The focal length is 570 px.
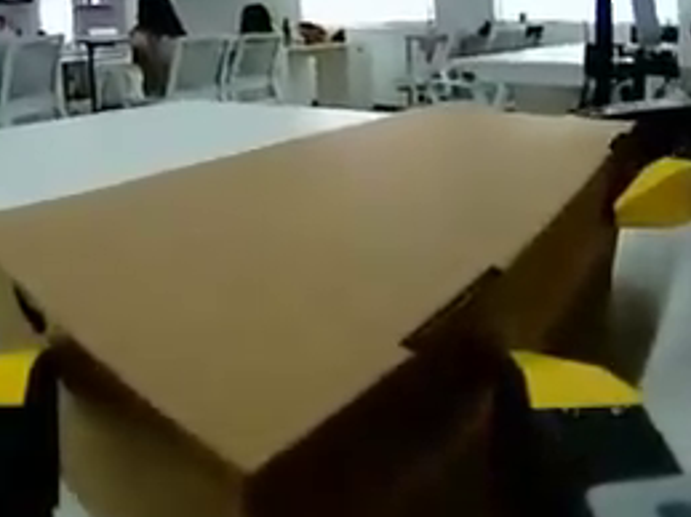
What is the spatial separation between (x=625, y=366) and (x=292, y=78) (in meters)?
4.624

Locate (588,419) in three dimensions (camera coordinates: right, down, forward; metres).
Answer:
(0.043, 0.030, 0.090)

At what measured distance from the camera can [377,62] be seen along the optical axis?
4929mm

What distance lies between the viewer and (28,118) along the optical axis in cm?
233.7

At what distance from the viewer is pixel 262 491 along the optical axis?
0.078 m

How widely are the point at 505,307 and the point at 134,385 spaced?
0.296 feet

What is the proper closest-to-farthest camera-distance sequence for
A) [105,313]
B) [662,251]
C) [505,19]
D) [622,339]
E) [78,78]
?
[105,313]
[622,339]
[662,251]
[78,78]
[505,19]

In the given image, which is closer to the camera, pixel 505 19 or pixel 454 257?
pixel 454 257

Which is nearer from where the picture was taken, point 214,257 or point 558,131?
point 214,257

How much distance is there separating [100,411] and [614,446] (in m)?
0.093

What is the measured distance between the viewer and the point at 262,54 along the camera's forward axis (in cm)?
344.0

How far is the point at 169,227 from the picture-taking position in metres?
0.160

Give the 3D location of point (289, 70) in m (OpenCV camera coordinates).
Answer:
(-0.462, -1.578, 4.524)

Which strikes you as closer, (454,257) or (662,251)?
(454,257)

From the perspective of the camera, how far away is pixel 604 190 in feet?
0.732

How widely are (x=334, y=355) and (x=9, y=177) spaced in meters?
0.615

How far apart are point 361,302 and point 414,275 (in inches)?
0.70

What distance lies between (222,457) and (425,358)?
4.6 cm

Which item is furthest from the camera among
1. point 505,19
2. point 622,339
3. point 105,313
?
point 505,19

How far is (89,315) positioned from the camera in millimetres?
111

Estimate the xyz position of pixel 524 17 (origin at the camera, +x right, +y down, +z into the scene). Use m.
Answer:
(1.622, -2.000, 4.404)

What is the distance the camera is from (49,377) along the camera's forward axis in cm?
10.4

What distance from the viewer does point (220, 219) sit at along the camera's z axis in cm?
16.8
